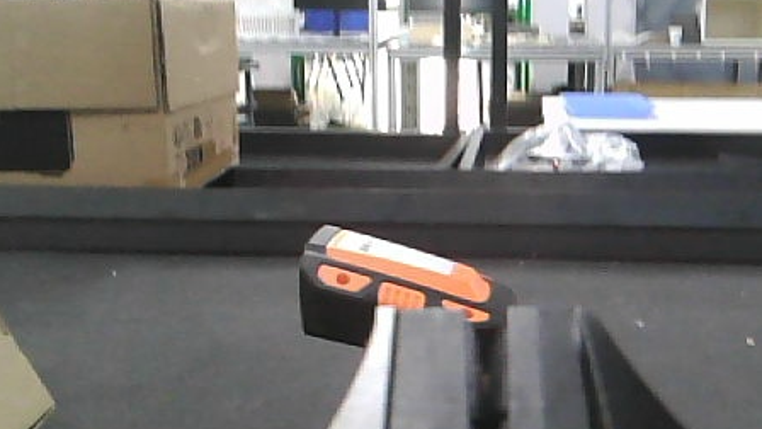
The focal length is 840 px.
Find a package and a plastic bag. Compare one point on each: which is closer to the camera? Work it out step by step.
Package: at (89, 53), depth ~ 98.4 cm
Plastic bag: at (562, 147), depth ~ 173.9 cm
Comparison: 98.4 < 173.9
Closer to the camera: package
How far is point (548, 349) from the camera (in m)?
0.108
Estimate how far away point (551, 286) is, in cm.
88.0
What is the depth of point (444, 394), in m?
0.096
